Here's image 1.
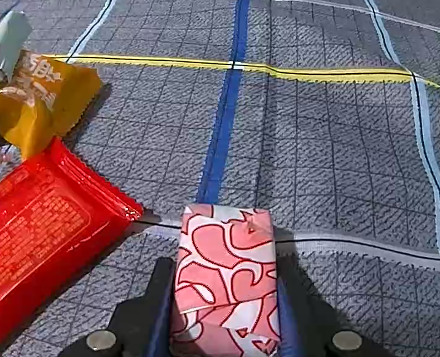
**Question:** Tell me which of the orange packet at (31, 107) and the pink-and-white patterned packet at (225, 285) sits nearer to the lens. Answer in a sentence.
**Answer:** Weighing the orange packet at (31, 107) against the pink-and-white patterned packet at (225, 285) for camera distance, the nearer is the pink-and-white patterned packet.

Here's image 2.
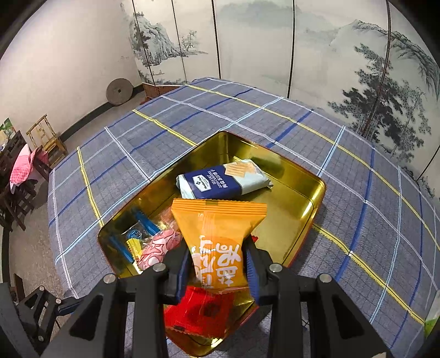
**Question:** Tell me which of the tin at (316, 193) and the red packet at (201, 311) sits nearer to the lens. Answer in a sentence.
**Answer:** Looking at the tin at (316, 193) and the red packet at (201, 311), what sits nearer the lens is the red packet.

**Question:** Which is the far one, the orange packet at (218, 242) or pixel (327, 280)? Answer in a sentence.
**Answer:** Of the orange packet at (218, 242) and pixel (327, 280), the more remote from the camera is the orange packet at (218, 242).

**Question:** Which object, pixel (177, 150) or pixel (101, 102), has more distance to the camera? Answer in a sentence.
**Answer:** Given pixel (177, 150) and pixel (101, 102), the farther one from the lens is pixel (101, 102).

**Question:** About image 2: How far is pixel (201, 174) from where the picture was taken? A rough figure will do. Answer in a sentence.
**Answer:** Pixel (201, 174) lies at roughly 9 inches from the camera.

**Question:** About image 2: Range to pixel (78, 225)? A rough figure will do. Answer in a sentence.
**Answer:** The range from the camera to pixel (78, 225) is 9 inches.

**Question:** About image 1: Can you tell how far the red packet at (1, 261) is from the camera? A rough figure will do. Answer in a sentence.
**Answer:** The z-distance from the camera to the red packet at (1, 261) is 5 inches.

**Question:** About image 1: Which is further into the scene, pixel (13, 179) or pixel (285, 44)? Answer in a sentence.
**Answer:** As for pixel (13, 179) and pixel (285, 44), the farther away is pixel (285, 44).

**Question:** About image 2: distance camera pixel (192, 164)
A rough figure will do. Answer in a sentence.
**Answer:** Pixel (192, 164) lies at roughly 9 inches from the camera.

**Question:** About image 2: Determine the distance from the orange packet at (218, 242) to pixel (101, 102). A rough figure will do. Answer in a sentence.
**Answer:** In the real scene, the orange packet at (218, 242) and pixel (101, 102) are separated by 123 inches, point to point.

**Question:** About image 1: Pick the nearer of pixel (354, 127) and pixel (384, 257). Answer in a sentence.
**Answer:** Between pixel (354, 127) and pixel (384, 257), the one more in the foreground is pixel (384, 257).

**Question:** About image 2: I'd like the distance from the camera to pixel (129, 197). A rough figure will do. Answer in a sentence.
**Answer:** Looking through the camera, pixel (129, 197) is about 10 inches away.

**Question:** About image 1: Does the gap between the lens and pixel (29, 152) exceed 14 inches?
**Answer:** No.

